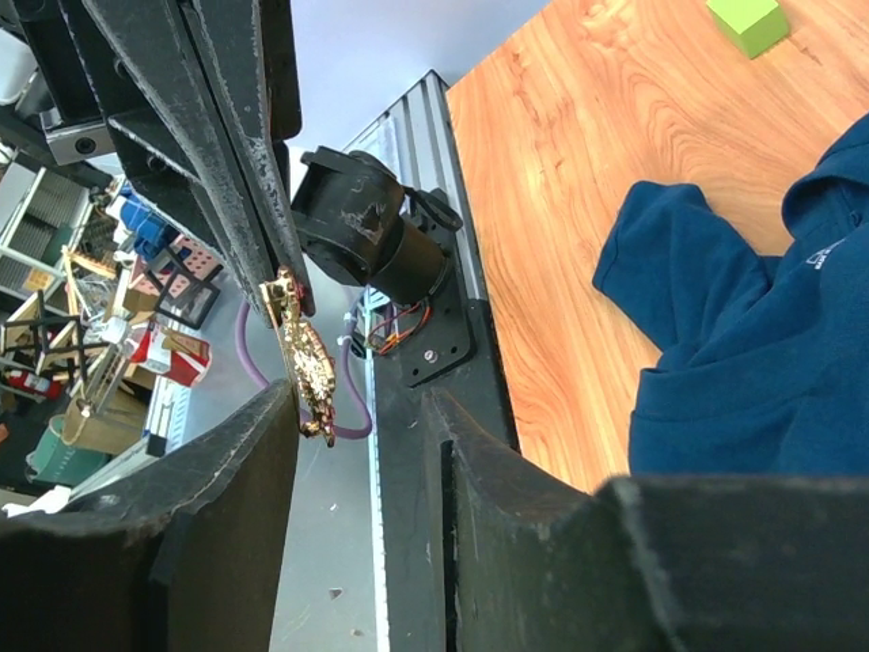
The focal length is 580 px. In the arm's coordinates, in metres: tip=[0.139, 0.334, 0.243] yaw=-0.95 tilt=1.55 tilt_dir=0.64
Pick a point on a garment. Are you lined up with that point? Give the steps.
Garment: pixel (804, 379)
Where the gripper would land if lowered vertically: (357, 393)
Gap right in the picture ≈ 0.082 m
Gap up in the picture ≈ 0.039 m
Picture right, in the arm's axes = (cos(yaw), sin(yaw)) = (cos(-0.95), sin(-0.95)) = (0.582, -0.813)
Picture up, in the arm's axes = (-sin(yaw), cos(yaw)) = (0.813, 0.582)
Move = gap right × picture right + gap up × picture up = 0.082 × (0.582, -0.813) + 0.039 × (0.813, 0.582) = (0.079, -0.044) m
Target = tip + move = (0.139, 0.334) + (0.079, -0.044) = (0.218, 0.290) m
Length of the move = √(0.079² + (-0.044)²) = 0.090 m
Lined up (within 0.02 m)? 0.090 ≥ 0.02, so no
